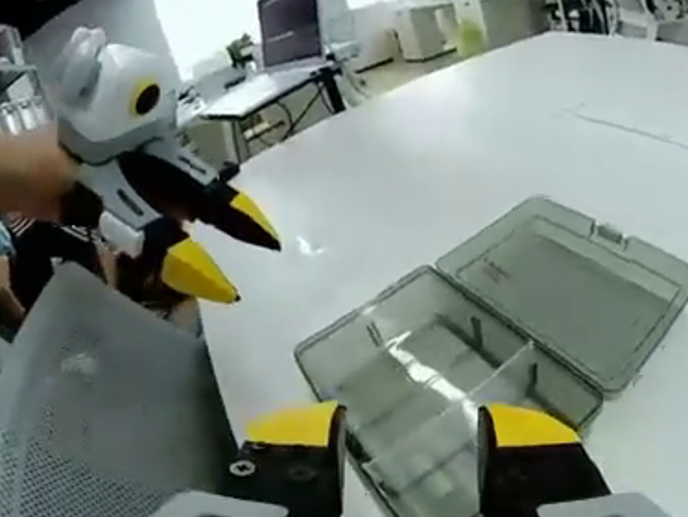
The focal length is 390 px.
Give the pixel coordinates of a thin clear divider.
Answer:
[495, 383]

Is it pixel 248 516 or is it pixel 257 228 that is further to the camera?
pixel 257 228

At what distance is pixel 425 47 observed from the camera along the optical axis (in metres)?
4.111

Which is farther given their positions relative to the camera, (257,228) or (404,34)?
(404,34)

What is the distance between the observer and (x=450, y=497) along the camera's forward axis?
185 millimetres

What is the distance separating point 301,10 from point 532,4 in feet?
12.727

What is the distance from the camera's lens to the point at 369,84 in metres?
4.044

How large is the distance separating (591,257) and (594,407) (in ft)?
0.455

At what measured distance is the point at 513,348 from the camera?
0.726 ft

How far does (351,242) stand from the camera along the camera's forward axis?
0.424 m

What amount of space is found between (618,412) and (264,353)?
0.926 feet

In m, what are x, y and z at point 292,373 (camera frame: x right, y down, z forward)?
(-0.044, 0.094, 0.308)

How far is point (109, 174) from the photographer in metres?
0.213

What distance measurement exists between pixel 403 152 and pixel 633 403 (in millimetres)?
468

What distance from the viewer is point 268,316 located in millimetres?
376

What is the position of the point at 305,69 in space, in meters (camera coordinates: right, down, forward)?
(-0.108, -0.468, 0.891)

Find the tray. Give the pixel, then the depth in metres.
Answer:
[404, 372], 0.269 metres

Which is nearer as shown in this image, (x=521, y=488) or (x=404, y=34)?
(x=521, y=488)

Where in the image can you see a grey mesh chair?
(82,477)

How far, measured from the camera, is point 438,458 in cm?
20.7
